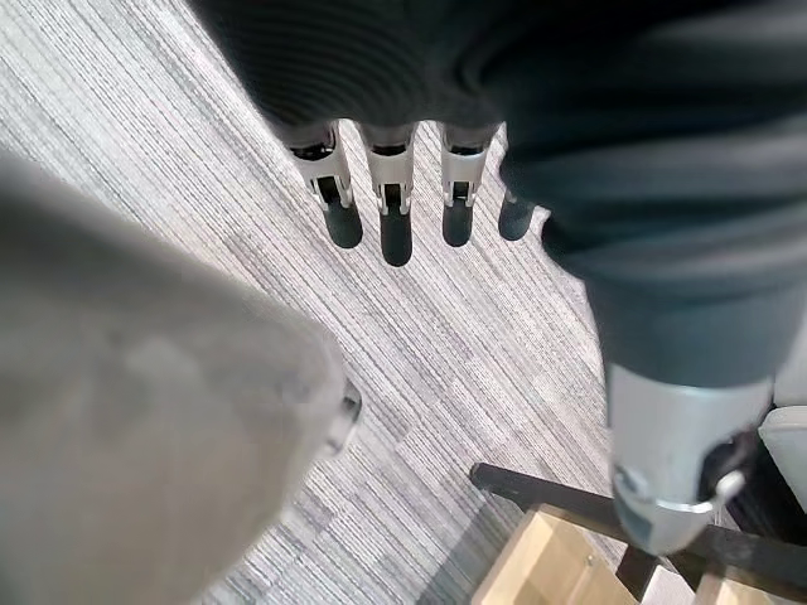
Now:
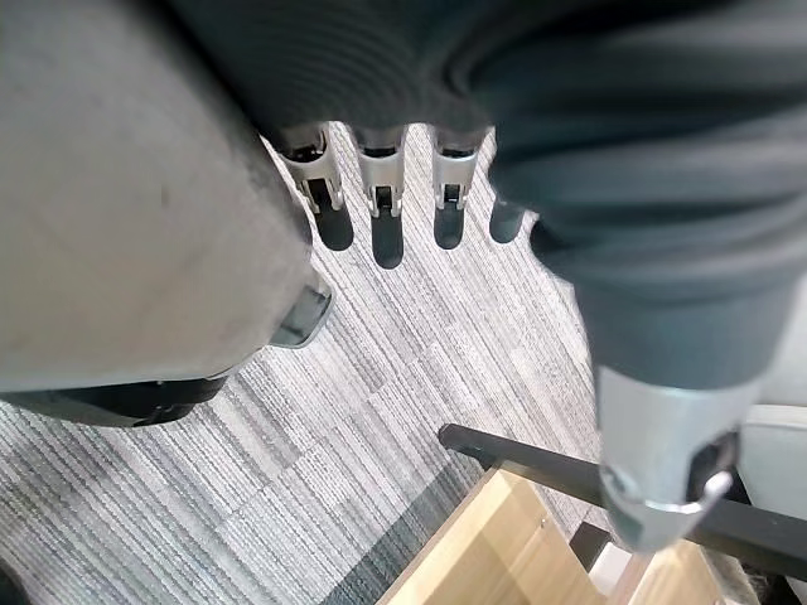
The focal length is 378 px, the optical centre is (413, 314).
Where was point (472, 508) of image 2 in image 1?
[516, 553]
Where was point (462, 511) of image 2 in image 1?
[507, 556]
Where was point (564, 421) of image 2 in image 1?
[596, 443]
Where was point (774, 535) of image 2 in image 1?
out of view
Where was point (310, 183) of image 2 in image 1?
moved
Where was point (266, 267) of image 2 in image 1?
moved
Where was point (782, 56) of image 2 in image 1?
on the gripper
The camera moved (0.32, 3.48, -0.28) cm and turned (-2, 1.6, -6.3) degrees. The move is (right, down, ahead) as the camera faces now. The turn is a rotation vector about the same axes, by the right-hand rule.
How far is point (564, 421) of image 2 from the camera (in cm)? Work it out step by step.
In image 1: (596, 443)
Lens distortion: small
Corrected for the turn = (596, 443) rotated by (2, -1.6, 6.3) degrees = (567, 445)
Parallax in y = 445 − 421 = 24 px
Pixels from centre = 445 − 314 = 131 px
Depth = (focal length × move down − pixels from centre × move ahead) / parallax = (378 × 3.48 − 131 × (-0.28)) / 24 = (1315.44 − (-36.68)) / 24 = 1352.12 / 24 = 56.3 cm
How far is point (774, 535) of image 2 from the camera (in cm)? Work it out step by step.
In image 1: out of view, so can't triangulate
Estimated depth ≈ 19.4 cm
